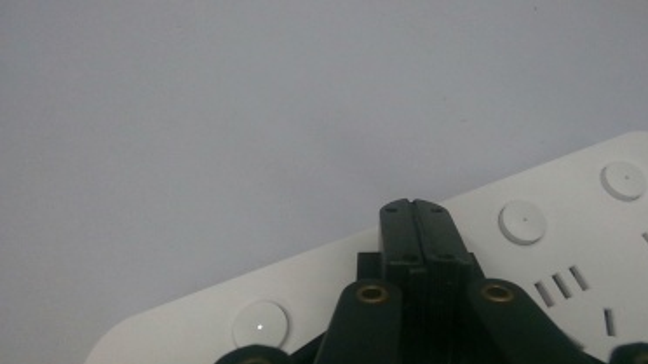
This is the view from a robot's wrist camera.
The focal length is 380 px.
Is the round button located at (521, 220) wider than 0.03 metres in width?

no

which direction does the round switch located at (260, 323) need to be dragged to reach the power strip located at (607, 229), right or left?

right

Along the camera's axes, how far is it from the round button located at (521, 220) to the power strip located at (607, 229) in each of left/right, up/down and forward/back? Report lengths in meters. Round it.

0.03 metres right, then 0.00 metres down, then 0.00 metres forward

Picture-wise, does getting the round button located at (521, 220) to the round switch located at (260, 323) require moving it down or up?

down

